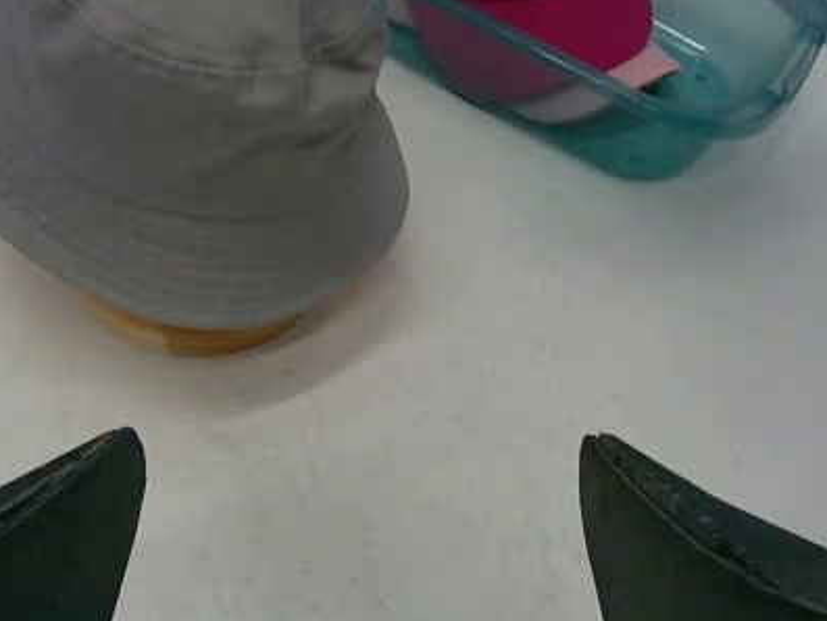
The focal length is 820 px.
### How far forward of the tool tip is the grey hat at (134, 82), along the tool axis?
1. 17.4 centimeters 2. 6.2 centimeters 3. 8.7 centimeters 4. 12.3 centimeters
1. 17.4 centimeters

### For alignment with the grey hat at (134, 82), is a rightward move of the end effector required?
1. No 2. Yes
1. No

